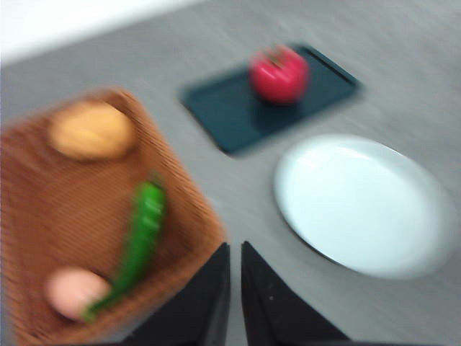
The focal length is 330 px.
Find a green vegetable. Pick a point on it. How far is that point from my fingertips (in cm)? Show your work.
Where the fingertips would meet: pixel (238, 252), depth ≈ 12.3 cm
Green vegetable: pixel (142, 232), depth ≈ 34.4 cm
Forward = object depth - fingertip depth = 34.4 - 12.3 = 22.1 cm
Right of the fingertips ≈ -9.9 cm
Down from the fingertips ≈ 3.2 cm
Total distance = sqrt(forward^2 + right^2 + down^2) = sqrt(22.1^2 + (-9.9)^2 + 3.2^2) = 24.4 cm
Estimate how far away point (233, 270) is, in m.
0.352
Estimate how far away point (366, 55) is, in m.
0.594
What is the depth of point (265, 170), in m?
0.438
